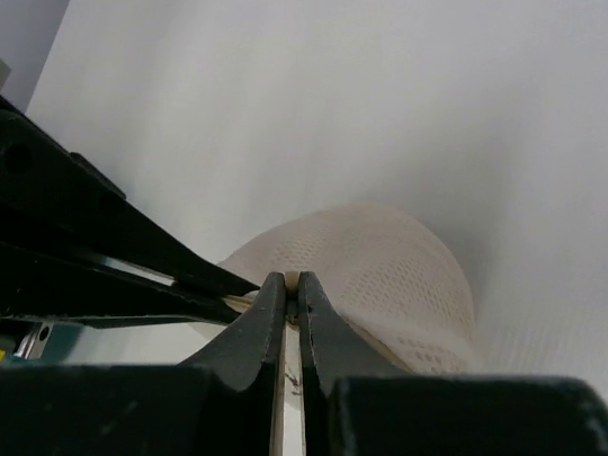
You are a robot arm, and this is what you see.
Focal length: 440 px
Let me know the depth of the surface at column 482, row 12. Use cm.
That's 34.9 centimeters.
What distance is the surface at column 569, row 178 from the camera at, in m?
0.293 meters, roughly.
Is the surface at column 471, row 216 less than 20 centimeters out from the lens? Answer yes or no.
No.
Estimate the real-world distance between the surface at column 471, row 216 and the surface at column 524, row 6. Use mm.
Just about 171 millimeters.
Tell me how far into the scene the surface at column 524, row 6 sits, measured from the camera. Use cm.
I'd say 33.4 centimeters.
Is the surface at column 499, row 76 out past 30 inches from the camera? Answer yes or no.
No.
